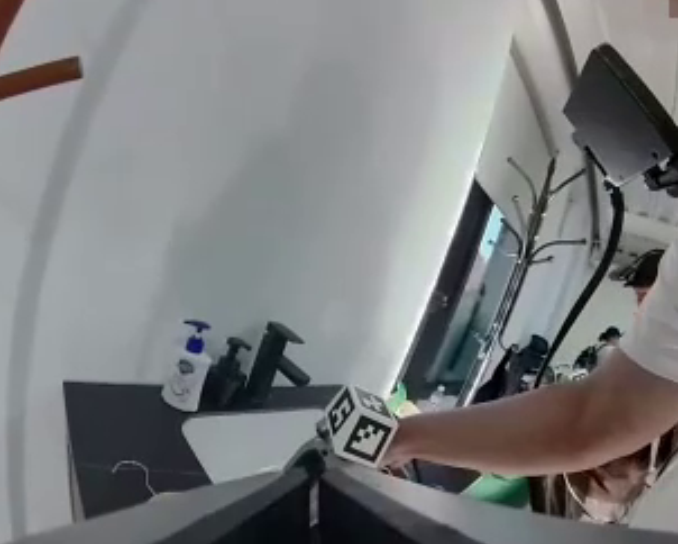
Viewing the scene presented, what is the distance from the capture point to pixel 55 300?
0.45 m

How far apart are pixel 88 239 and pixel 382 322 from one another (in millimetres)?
854

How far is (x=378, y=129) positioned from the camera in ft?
2.77

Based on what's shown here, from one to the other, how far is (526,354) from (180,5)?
10.695ft

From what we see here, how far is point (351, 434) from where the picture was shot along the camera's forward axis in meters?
0.38

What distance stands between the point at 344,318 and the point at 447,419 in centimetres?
54.7

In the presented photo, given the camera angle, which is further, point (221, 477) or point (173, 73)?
point (173, 73)

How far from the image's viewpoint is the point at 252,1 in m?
0.54

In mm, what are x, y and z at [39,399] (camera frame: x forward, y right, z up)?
(445, -530, -215)

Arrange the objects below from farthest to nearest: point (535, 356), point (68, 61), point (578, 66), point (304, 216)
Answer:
1. point (535, 356)
2. point (578, 66)
3. point (304, 216)
4. point (68, 61)

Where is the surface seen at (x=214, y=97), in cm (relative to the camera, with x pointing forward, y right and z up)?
(55.2, -21.6, 31.4)

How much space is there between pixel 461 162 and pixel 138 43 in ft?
3.39

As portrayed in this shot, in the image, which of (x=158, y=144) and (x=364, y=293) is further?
(x=364, y=293)

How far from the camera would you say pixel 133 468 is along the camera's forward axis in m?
0.37

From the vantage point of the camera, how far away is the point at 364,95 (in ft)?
2.58

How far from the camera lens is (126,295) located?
0.53 m

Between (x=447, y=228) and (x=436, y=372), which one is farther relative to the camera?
(x=436, y=372)

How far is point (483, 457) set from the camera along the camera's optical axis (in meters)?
0.38

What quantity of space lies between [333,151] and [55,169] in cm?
55.5

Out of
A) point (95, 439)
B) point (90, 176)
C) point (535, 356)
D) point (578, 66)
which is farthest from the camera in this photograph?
point (535, 356)

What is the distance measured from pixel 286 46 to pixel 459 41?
0.69m

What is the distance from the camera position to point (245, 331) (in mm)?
727

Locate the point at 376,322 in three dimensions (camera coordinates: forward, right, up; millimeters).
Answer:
(1060, 118, -159)
